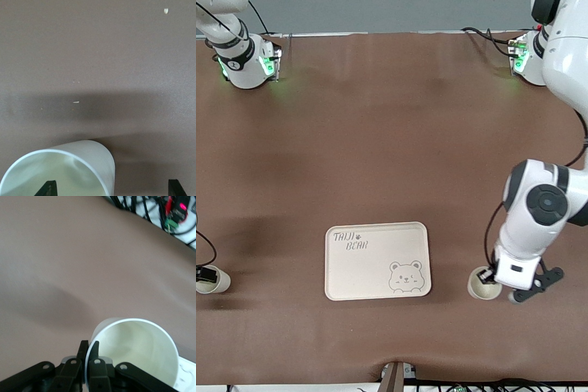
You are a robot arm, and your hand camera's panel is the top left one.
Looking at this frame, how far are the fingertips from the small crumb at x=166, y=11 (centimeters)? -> 16.9 cm.
